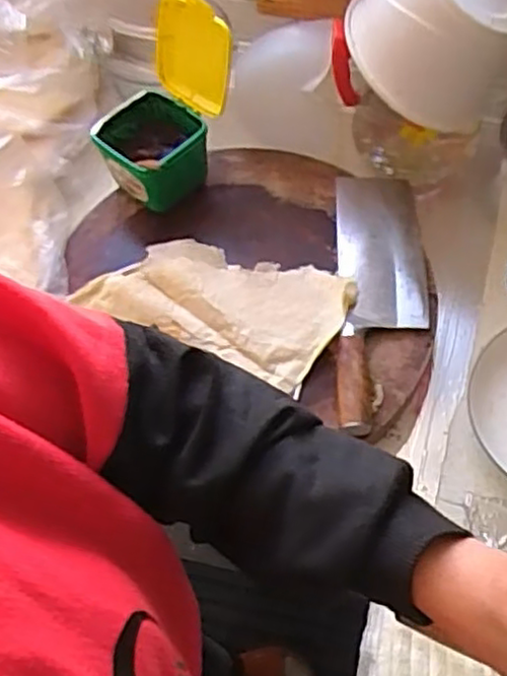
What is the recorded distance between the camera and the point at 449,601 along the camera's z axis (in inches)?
12.42

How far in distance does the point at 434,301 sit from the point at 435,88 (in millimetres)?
210

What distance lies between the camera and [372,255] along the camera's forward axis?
2.465 feet

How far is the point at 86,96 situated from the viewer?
33.47 inches

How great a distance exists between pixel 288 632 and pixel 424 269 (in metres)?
0.925

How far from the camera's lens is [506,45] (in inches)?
25.40

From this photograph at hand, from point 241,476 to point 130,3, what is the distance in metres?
0.758

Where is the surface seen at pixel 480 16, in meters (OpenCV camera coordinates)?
(0.214, -0.299, 0.665)

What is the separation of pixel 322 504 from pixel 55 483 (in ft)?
0.407

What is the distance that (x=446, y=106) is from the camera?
704mm

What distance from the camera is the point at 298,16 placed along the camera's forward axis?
83.9 centimetres

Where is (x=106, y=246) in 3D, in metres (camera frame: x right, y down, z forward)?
(-0.156, -0.097, 0.796)

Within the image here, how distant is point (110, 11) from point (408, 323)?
0.563 metres

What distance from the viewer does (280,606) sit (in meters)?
1.386

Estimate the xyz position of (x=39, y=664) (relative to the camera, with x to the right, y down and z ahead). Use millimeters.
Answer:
(-74, 115, 251)

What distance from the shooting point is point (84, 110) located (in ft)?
2.765

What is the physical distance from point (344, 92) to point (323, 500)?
0.586 m

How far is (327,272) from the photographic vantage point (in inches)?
29.18
